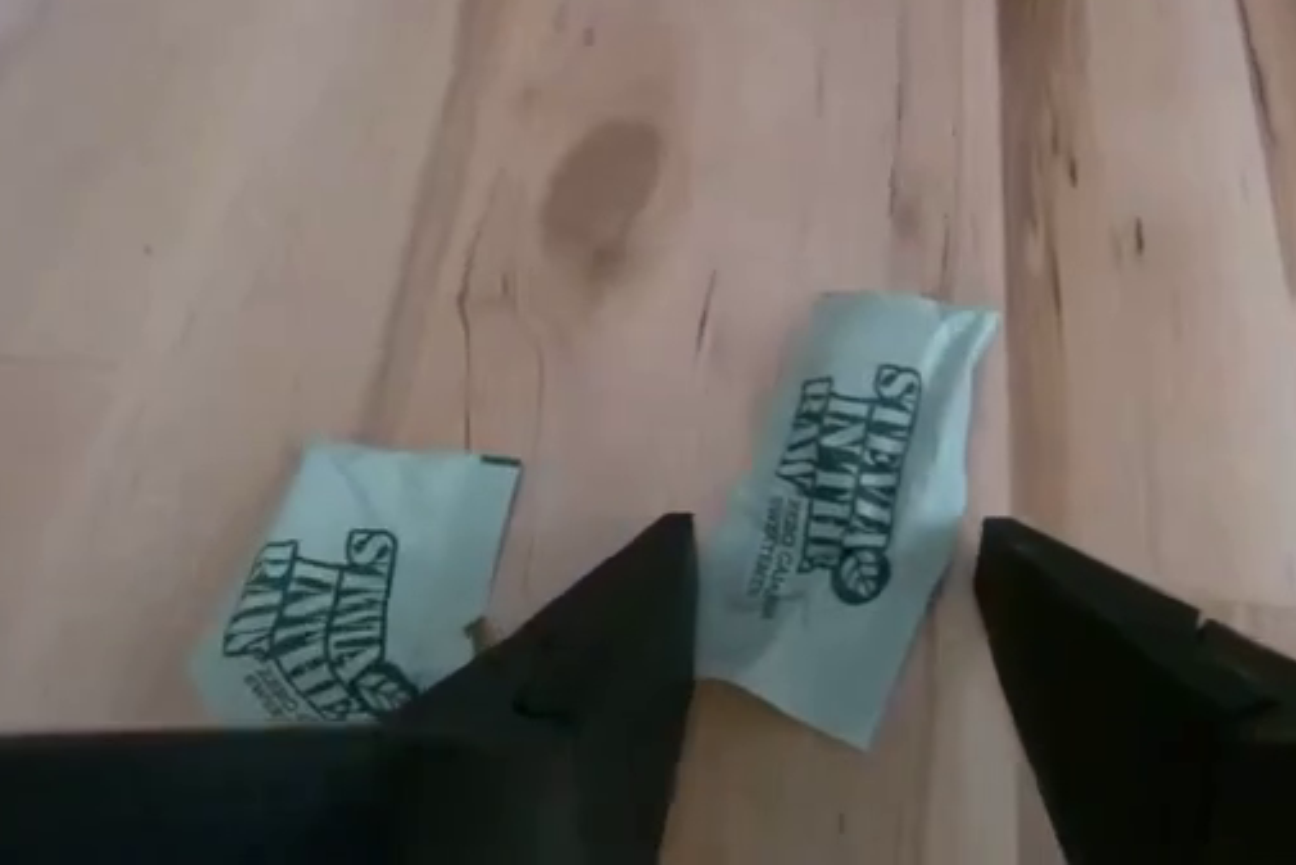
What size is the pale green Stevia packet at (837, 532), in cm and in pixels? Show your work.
Real span: about 6.6 cm
Edges: (765, 698), (937, 303)
Apparent span = sqrt((937 - 765)^2 + (698 - 303)^2) = 431 px
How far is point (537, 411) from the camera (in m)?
0.127
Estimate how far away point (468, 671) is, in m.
0.066
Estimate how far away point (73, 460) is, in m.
0.125
